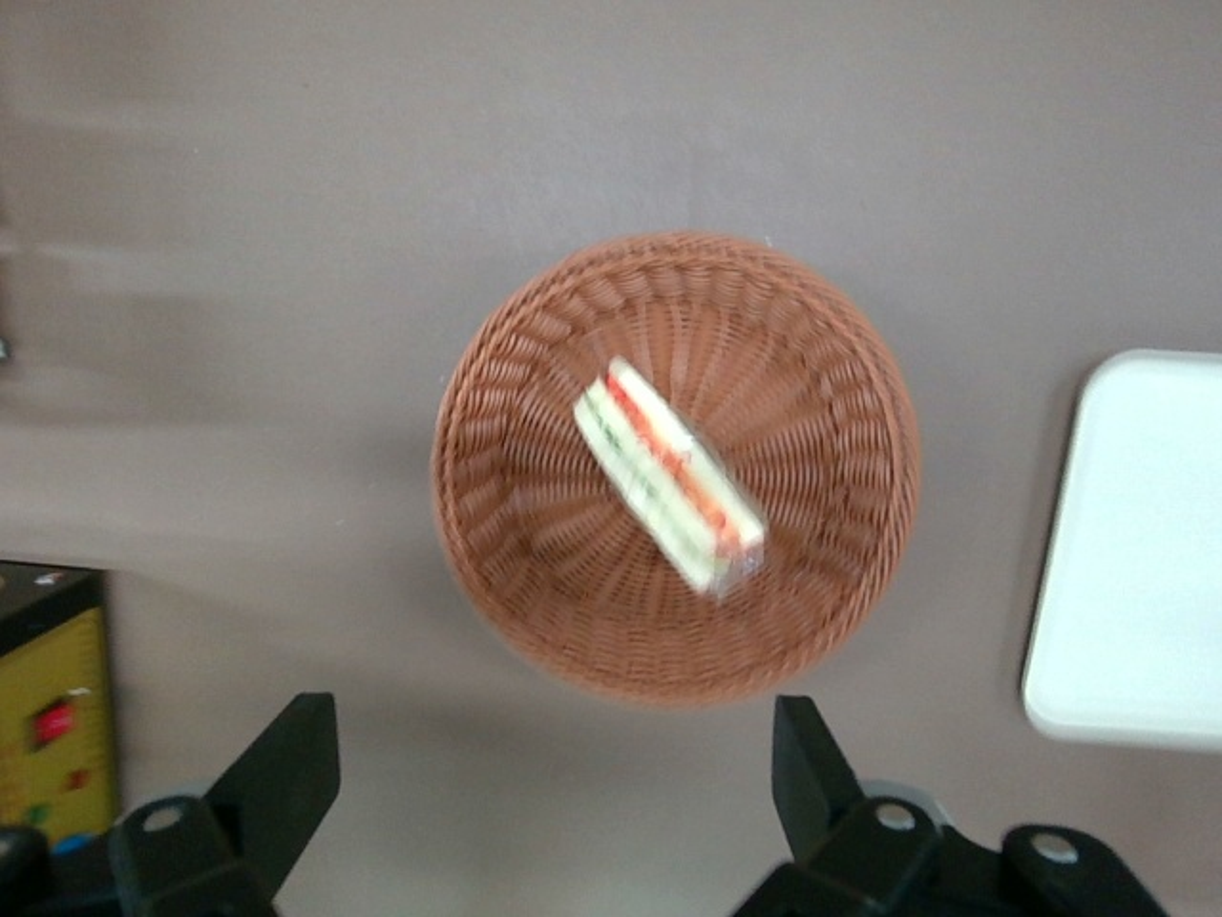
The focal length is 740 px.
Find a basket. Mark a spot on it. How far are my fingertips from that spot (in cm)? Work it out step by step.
Where the fingertips would meet: pixel (561, 705), depth ≈ 16.3 cm
Basket: pixel (516, 554), depth ≈ 49.1 cm
Forward = object depth − fingertip depth = 49.1 − 16.3 = 32.8 cm
Right of the fingertips ≈ -5.4 cm
Down from the fingertips ≈ 0.5 cm
Distance = √(forward² + right² + down²) = √(32.8² + (-5.4)² + 0.5²) = 33.2 cm
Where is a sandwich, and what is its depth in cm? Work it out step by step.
Pixel: (667, 476)
Edges: (631, 507), (705, 449)
Size in the image = √((705 − 631)² + (507 − 449)²) = 94 px
Physical size ≈ 5.1 cm
Depth = focal length × physical size ÷ size in the image = 740 × 5.1 ÷ 94 = 40.1 cm
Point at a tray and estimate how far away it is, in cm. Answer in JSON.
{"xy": [1146, 554], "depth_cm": 49.7}
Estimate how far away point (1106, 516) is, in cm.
49.2
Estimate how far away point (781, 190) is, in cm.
45.7
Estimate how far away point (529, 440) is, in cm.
48.4
